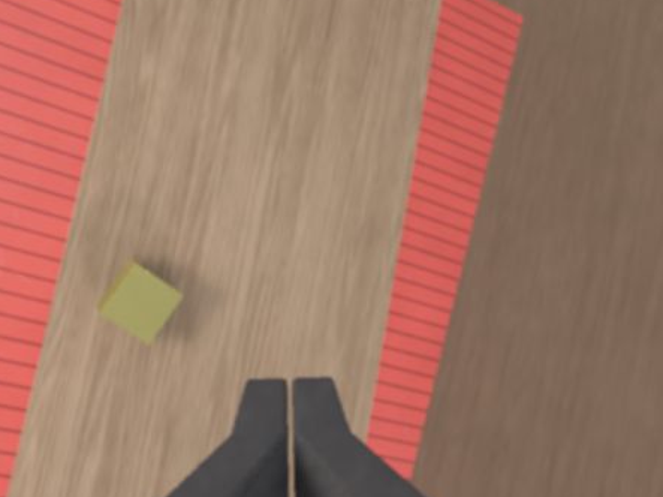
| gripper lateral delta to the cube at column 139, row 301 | left: 9.2 cm |
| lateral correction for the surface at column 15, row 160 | left |
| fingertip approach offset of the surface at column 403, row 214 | 35.3 cm |
